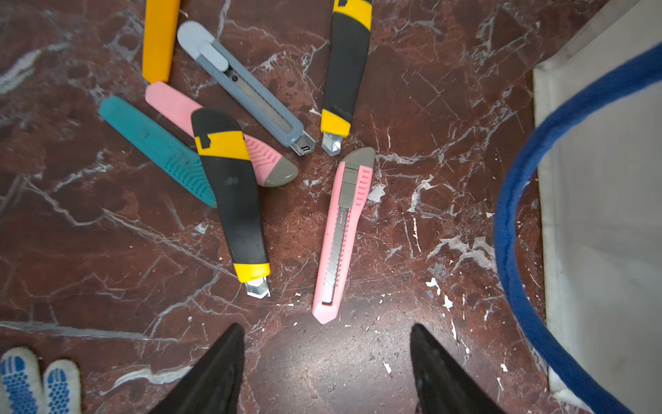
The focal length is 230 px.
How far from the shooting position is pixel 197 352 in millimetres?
215

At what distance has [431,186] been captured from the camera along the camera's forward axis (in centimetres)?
23.6

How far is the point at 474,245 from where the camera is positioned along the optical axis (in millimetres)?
235

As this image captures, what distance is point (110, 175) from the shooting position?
0.220m

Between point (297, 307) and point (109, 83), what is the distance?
273 mm

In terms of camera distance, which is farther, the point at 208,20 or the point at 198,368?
the point at 208,20

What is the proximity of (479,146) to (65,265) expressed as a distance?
0.415 metres

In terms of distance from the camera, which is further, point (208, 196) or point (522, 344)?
point (522, 344)

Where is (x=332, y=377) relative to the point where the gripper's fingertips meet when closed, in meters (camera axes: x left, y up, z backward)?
(-0.003, -0.103, -0.125)

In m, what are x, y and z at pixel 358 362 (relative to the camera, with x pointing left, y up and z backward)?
(-0.028, -0.141, -0.222)

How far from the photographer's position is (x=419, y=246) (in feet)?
0.762

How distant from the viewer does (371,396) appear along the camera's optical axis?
0.725 ft

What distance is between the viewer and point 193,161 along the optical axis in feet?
0.694

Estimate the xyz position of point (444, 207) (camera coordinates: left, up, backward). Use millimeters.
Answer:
(-118, -1, -236)

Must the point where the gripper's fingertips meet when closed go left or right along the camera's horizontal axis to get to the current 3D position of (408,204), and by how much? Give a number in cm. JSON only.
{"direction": "right", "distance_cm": 8.0}

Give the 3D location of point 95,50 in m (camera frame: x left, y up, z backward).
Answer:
(0.228, 0.142, -0.225)

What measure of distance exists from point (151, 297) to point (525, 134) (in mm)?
404

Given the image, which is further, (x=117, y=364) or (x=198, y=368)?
(x=117, y=364)

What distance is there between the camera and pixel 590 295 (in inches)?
8.30

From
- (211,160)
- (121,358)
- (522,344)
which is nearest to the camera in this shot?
(211,160)

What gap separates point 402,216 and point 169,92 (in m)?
0.250

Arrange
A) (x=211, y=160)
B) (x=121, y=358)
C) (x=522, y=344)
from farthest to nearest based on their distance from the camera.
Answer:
1. (x=522, y=344)
2. (x=121, y=358)
3. (x=211, y=160)

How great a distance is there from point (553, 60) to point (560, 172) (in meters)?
0.106

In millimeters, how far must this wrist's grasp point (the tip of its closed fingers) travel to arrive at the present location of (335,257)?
124

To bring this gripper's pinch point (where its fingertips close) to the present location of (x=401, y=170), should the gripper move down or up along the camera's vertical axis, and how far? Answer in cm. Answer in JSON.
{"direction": "up", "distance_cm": 8.4}

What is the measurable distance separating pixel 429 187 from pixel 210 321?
0.245m

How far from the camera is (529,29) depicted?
25.2cm
